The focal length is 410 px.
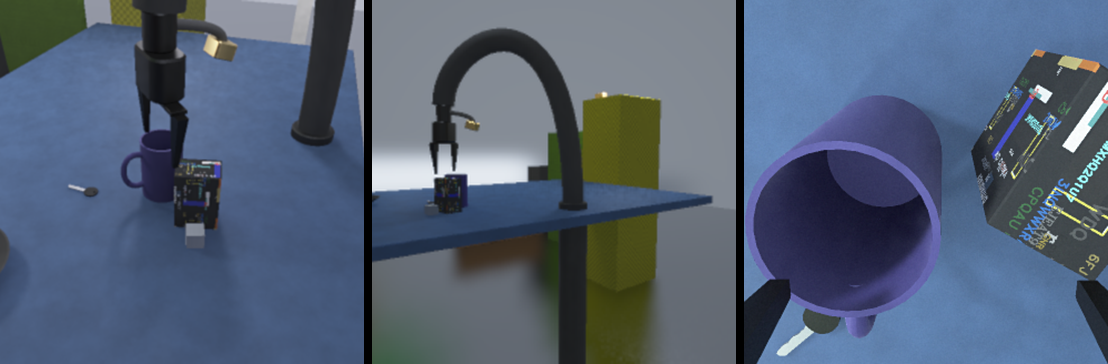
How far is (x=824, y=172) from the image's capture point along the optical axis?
0.792 ft

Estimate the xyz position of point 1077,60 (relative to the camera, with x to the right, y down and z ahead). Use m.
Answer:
(0.057, -0.046, 0.153)

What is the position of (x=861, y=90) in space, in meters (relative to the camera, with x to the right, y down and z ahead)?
(-0.037, -0.053, 0.238)

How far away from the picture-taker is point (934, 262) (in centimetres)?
15.7

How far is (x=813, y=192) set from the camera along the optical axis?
22.0cm

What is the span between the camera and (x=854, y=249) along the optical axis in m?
0.209

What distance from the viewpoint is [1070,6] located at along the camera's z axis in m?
0.217

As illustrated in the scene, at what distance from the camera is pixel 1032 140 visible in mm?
154

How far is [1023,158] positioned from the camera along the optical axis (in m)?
0.155

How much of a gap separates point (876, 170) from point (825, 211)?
0.140 ft

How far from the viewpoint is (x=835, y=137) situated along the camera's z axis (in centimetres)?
14.7

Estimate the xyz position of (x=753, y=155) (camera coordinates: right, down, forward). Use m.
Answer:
(-0.105, -0.017, 0.255)

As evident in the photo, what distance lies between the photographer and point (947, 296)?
28.5cm
